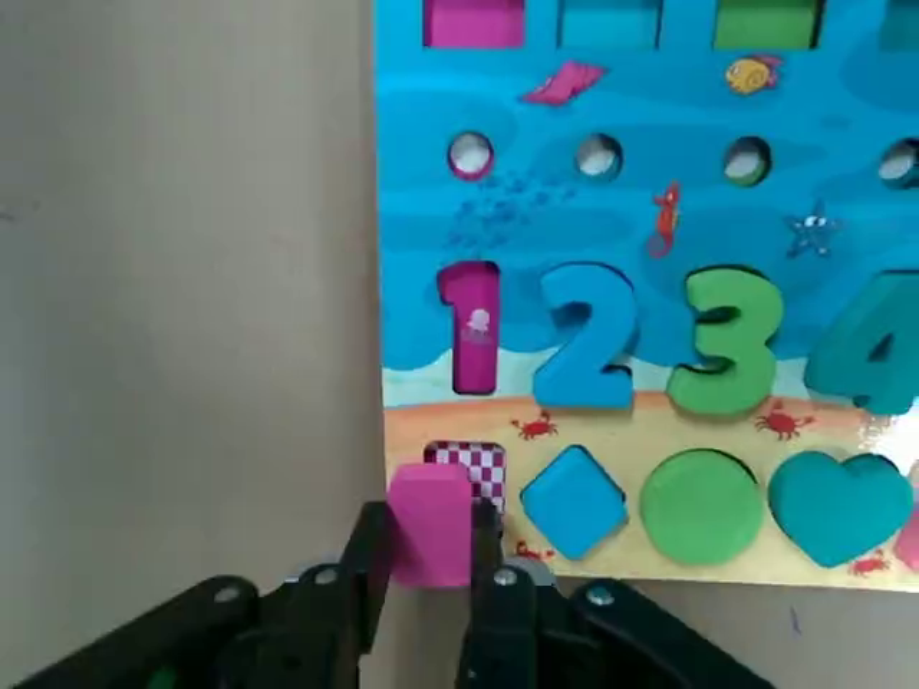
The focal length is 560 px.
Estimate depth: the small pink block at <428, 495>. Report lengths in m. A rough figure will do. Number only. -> 0.15
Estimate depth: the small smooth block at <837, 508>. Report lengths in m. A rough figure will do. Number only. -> 0.16
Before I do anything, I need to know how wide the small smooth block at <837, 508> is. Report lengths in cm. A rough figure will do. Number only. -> 3
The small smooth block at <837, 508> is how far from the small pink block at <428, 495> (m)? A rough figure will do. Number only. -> 0.12
